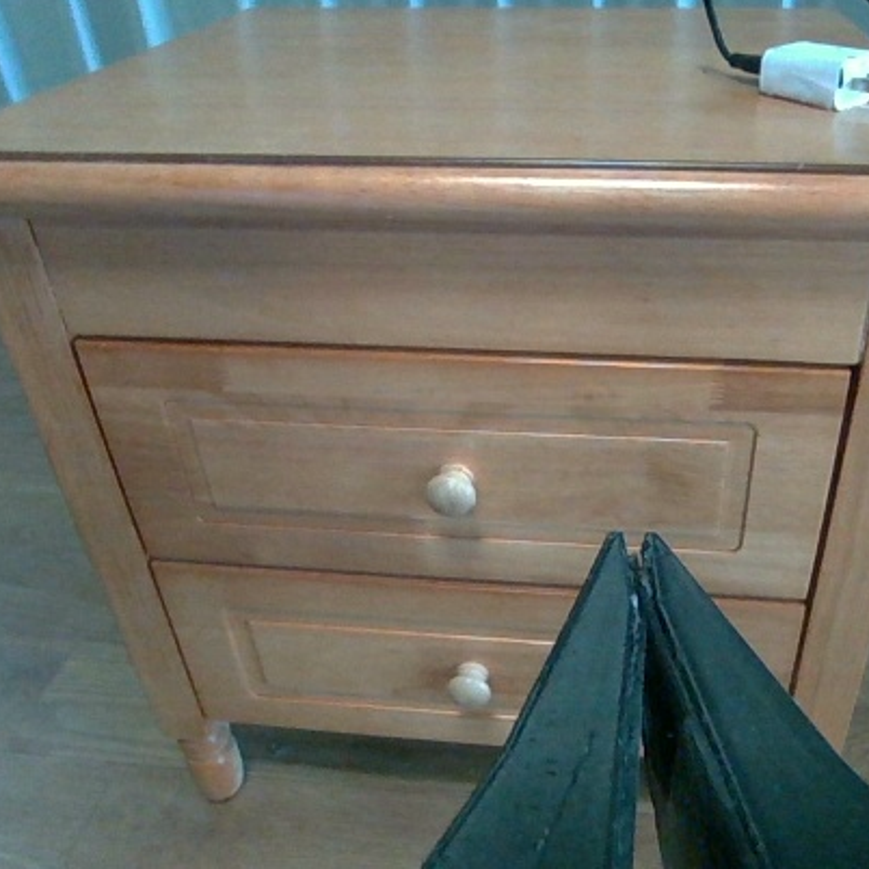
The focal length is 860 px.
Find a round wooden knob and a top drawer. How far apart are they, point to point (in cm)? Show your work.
Round wooden knob: at (450, 491), depth ≈ 41.7 cm
Top drawer: at (442, 290), depth ≈ 37.6 cm
Difference in the image plane ≈ 9.4 cm
Depth difference = 41.7 − 37.6 = 4.1 cm
Straight-line distance = √(difference in the image plane² + depth difference²) = √(9.4² + 4.1²) = 10.3 cm
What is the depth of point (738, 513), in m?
0.43
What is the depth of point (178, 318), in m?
0.40
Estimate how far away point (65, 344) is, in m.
0.41
